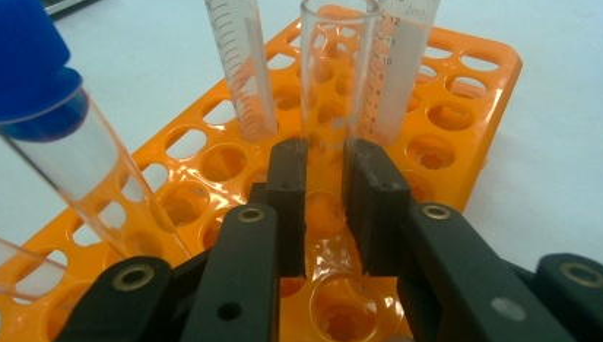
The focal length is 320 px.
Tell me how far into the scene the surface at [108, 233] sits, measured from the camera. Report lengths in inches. 2.5 in
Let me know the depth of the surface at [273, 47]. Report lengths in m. 0.175 m
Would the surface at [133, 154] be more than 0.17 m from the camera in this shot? no
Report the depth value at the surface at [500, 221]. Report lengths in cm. 15.4 cm
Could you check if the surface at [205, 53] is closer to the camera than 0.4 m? yes
